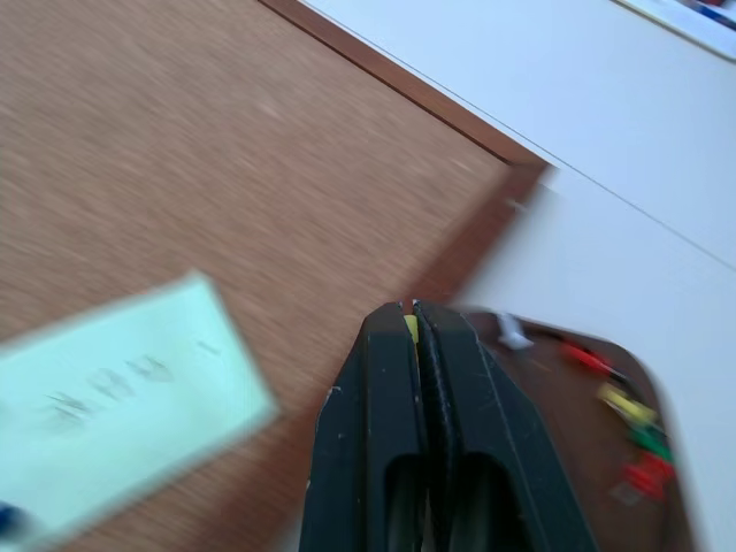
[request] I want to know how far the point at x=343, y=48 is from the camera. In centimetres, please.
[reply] 26 centimetres.
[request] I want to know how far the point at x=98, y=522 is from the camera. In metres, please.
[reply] 0.11 metres.
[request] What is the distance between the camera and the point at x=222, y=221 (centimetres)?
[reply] 17 centimetres.
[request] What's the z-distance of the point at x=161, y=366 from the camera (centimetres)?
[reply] 13 centimetres.
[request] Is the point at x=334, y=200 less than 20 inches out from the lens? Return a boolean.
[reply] True
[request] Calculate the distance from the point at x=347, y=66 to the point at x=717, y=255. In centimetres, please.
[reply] 22 centimetres.
